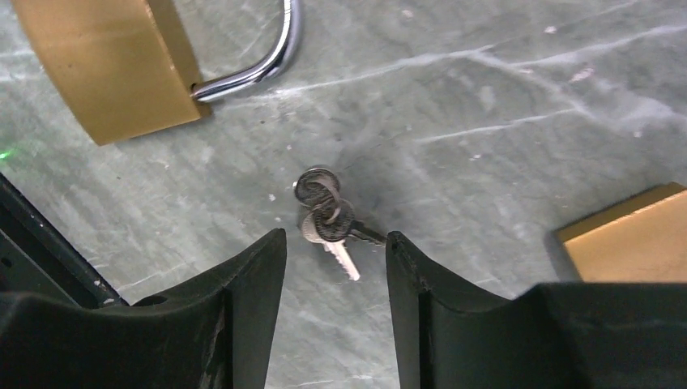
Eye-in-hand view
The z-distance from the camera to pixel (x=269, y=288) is 12cm.
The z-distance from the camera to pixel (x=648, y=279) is 14cm.
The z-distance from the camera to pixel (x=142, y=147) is 16cm.
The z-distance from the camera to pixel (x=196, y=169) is 16cm.
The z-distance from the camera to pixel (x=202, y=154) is 16cm.
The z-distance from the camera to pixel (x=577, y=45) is 12cm.
